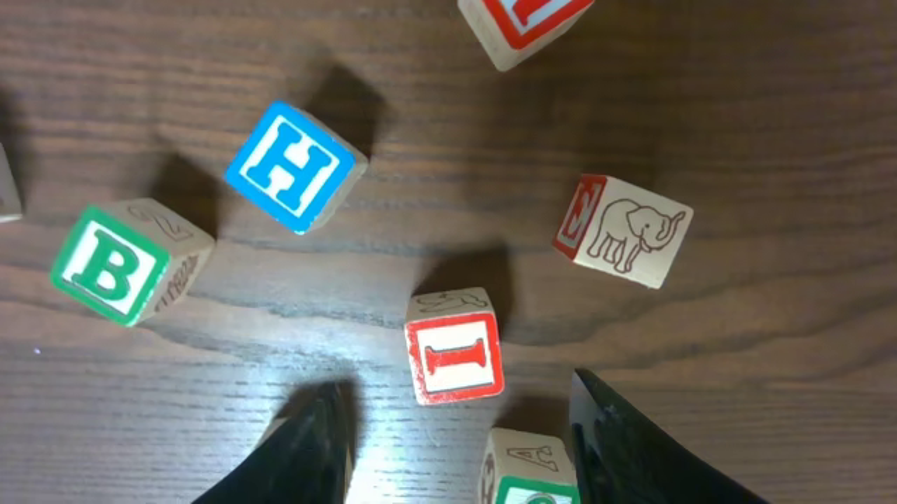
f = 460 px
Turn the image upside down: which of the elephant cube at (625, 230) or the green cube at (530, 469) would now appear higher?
the green cube

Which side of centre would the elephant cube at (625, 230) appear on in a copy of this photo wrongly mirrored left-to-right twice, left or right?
right

